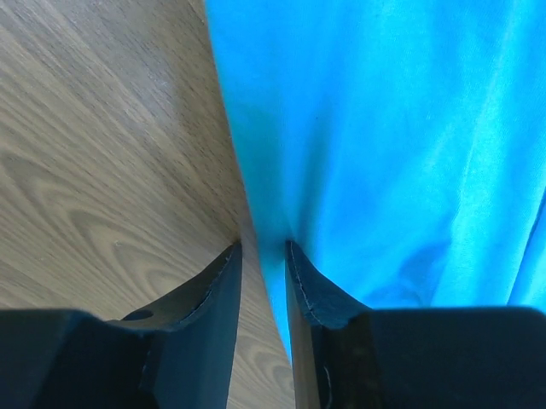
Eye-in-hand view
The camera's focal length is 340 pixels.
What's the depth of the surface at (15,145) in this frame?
approx. 11.1 centimeters

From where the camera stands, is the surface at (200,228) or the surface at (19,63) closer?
the surface at (19,63)

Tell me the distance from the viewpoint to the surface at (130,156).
approx. 11.9 centimeters

